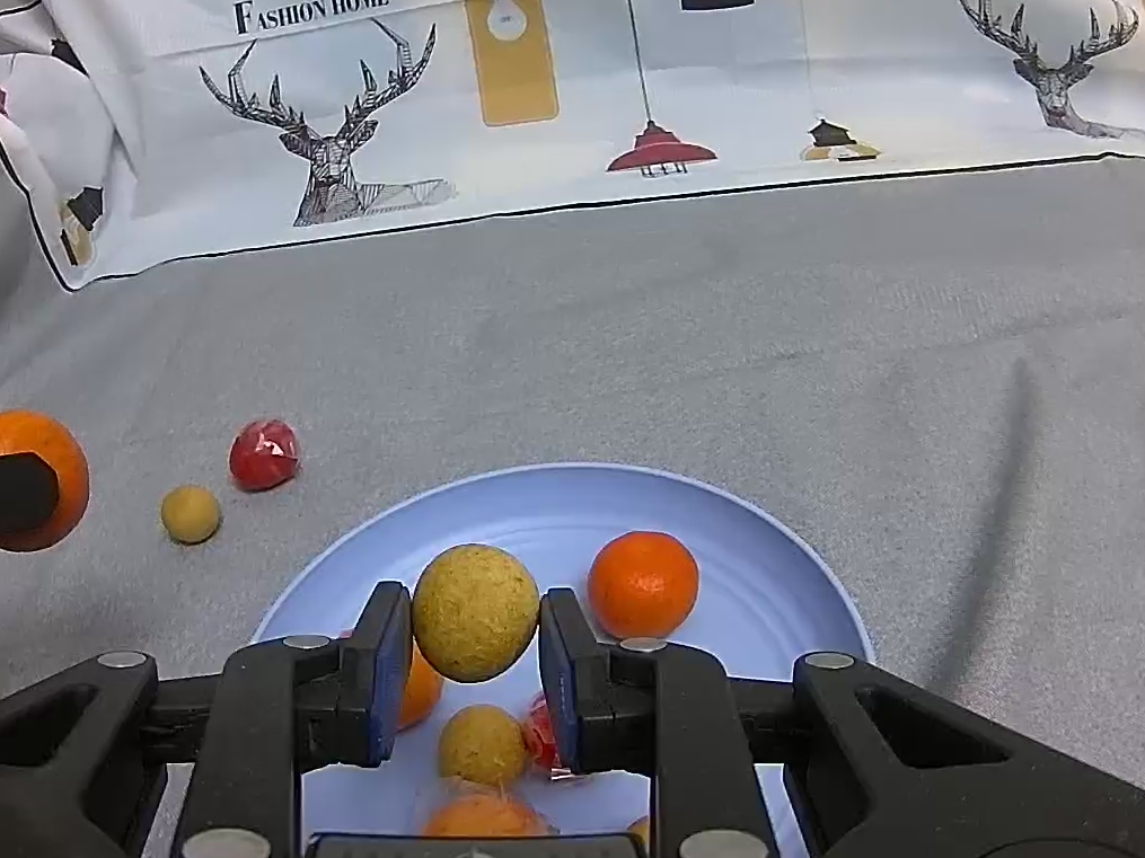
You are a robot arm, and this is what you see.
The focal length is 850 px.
Question: Does moving the orange @ 644,576 to where the small yellow-brown round fruit @ 475,601 is mean moving it farther from the camera or closer to the camera?
[A] closer
[B] farther
Answer: A

Question: Quick one: in the image, is the red fruit @ 262,459 right of the blue plate @ 769,601 or left of it?
[A] right
[B] left
Answer: B

Question: Consider the small yellow-brown round fruit @ 475,601. Is the blue plate @ 769,601 to its right or its left in the image?
[A] left
[B] right
Answer: B

Question: Which way along the image's horizontal axis does the red fruit @ 262,459 need to go to meet the orange @ 644,576? Select left or right.
[A] right
[B] left
Answer: A

Question: Is the red fruit @ 262,459 down or up from the blue plate @ 769,601, going by the image?
[A] down
[B] up
Answer: B

Question: Is the small yellow-brown round fruit @ 475,601 at a smaller or larger distance from the camera than the blue plate @ 769,601? Select closer or farther.
[A] farther
[B] closer
Answer: B

Question: Is the red fruit @ 262,459 narrow enough for the fingers, given they open to 2 inches?
[A] No
[B] Yes
Answer: B

